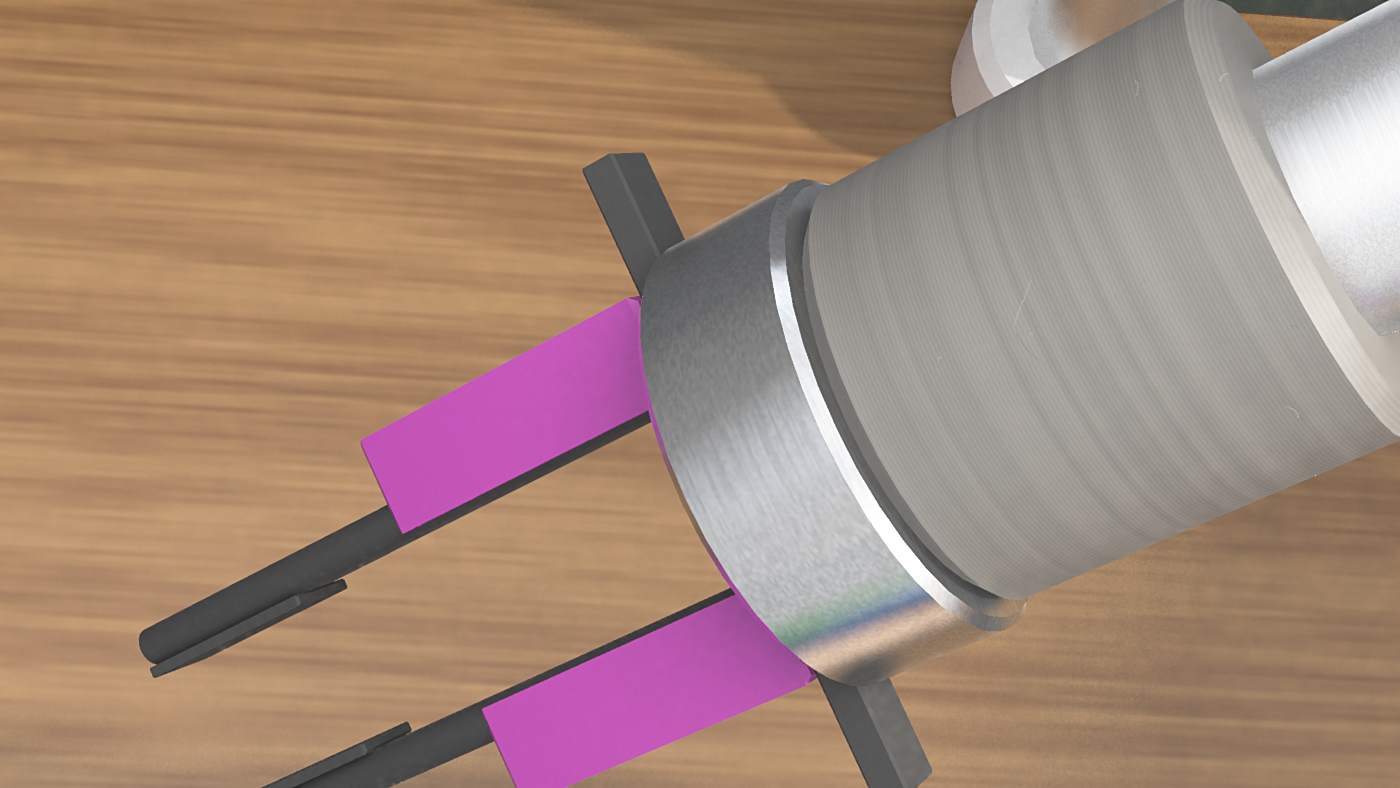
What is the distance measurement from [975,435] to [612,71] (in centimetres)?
33.2

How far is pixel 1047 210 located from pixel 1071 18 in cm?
28.2

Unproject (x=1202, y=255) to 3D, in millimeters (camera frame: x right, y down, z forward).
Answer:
(62, -17, 268)

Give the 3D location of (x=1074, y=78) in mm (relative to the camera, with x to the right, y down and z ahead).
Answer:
(50, -42, 288)

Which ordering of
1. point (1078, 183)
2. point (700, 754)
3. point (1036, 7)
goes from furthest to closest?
point (1036, 7) > point (700, 754) > point (1078, 183)

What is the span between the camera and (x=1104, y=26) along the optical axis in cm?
53.9

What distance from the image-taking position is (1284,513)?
1.857 feet

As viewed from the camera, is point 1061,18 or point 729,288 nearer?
point 729,288

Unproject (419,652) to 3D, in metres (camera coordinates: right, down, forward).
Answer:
(-0.069, 0.063, 0.528)

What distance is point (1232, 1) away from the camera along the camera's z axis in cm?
70.8

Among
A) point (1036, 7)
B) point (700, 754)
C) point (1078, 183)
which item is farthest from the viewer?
point (1036, 7)

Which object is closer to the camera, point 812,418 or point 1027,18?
point 812,418

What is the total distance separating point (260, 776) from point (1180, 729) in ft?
0.74

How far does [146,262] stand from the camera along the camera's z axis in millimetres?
560

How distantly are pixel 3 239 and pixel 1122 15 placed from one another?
11.43 inches

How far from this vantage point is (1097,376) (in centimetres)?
27.6

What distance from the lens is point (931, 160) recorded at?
0.30m

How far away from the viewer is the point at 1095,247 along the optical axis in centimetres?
27.4

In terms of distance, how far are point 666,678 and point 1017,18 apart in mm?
295

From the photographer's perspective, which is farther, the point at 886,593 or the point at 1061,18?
the point at 1061,18

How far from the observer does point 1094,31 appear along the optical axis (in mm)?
543

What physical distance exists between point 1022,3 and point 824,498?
318mm

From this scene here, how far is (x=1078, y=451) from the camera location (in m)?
0.28
